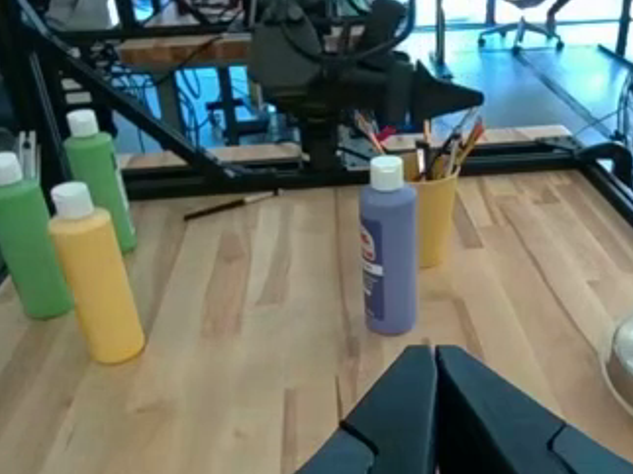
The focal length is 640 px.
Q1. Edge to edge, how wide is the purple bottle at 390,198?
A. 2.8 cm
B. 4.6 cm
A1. B. 4.6 cm

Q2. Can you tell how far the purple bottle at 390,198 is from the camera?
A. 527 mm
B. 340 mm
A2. A. 527 mm

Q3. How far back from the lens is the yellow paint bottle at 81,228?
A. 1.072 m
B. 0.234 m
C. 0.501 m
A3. C. 0.501 m

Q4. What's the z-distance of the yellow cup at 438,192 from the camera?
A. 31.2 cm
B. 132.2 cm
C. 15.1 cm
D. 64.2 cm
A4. D. 64.2 cm

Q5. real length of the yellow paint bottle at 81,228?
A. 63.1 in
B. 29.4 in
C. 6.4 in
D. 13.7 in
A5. C. 6.4 in

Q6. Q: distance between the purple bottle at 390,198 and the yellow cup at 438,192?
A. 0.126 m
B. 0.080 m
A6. A. 0.126 m

